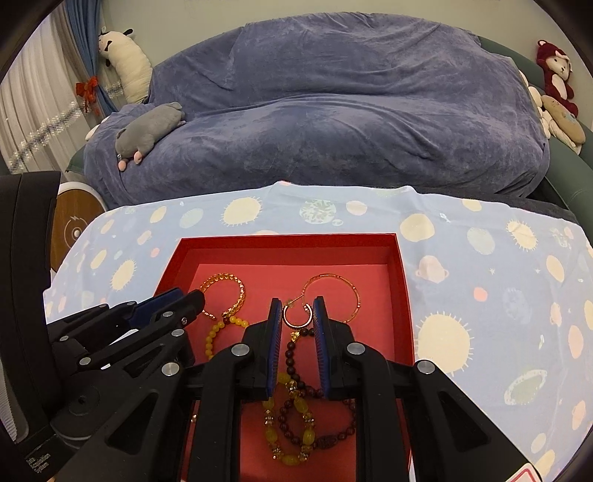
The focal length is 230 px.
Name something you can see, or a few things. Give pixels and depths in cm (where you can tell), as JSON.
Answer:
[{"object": "tray", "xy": [289, 240], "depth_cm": 23.1}, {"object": "thin bangle", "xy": [335, 297]}]

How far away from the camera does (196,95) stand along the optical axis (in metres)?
1.026

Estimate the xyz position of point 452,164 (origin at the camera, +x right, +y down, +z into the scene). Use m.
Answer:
(0.526, -0.288, 0.611)

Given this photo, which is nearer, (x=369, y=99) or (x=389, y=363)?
(x=389, y=363)

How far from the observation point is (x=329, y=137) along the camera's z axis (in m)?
0.663

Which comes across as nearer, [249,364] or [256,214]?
[249,364]

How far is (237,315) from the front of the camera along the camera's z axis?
0.229 m

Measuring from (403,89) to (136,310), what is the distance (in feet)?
3.741

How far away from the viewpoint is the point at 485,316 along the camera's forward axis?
0.173 m

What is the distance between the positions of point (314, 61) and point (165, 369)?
117.5 cm

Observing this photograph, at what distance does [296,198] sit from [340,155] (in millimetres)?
432

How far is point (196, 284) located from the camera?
262mm

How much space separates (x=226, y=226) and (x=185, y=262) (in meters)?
0.093

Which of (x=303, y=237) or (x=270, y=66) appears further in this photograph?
(x=270, y=66)

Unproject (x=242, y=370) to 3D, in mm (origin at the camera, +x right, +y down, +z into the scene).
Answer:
(-20, 43, 72)

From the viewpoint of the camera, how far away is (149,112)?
847 millimetres

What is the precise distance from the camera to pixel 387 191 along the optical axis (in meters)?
0.319

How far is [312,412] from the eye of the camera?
155mm
